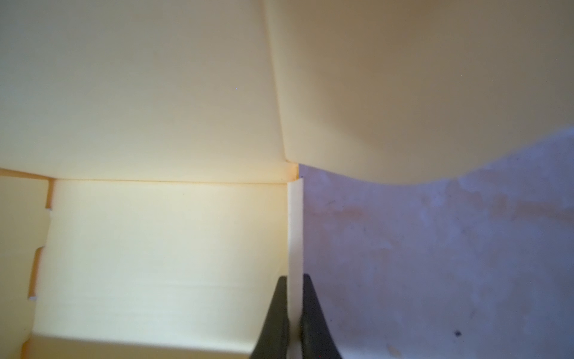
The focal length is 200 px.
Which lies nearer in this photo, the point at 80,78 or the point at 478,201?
the point at 80,78

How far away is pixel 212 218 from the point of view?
11.6cm

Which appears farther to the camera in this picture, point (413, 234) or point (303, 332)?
point (413, 234)

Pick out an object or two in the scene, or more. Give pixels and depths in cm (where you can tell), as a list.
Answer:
- standing side wall (295, 223)
- box floor (167, 248): 11.6 cm

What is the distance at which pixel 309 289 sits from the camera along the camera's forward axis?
0.083 m

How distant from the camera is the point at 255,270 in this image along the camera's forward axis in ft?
0.366

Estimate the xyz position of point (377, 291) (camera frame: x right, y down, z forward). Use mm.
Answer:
(46, 58, 107)

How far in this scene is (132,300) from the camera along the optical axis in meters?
0.113

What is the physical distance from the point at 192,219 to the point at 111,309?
6.3cm

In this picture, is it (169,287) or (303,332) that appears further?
(169,287)

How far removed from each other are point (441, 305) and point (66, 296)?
205mm

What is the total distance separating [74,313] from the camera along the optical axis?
0.369 feet

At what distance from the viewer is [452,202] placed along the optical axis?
0.360 ft

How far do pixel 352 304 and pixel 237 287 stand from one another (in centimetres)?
6.3

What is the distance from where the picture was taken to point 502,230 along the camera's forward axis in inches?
4.19

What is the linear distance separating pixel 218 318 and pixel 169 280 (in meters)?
0.034

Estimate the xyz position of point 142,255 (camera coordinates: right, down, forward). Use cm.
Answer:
(-8.6, 4.4, 11.6)

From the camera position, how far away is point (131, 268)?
0.378 feet
